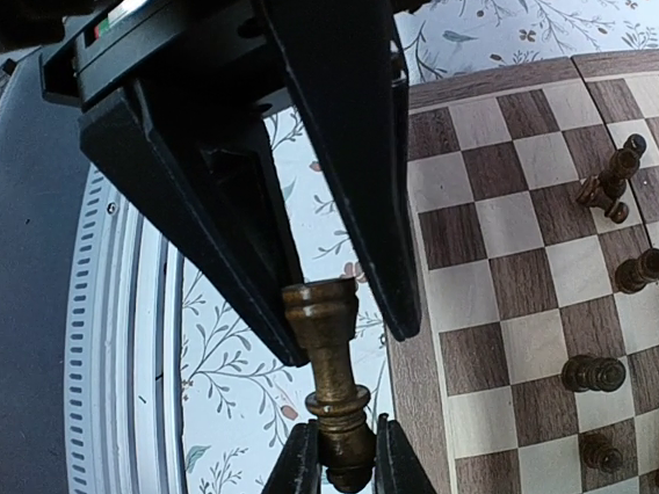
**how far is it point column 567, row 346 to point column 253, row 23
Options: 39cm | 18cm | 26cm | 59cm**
18cm

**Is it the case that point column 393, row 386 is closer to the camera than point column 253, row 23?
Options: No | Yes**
No

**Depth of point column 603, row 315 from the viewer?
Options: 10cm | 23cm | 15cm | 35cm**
15cm

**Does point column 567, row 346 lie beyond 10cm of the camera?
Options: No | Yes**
Yes

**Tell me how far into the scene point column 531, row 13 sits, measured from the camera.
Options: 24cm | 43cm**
24cm

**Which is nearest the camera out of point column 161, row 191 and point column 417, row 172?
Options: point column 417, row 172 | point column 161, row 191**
point column 161, row 191

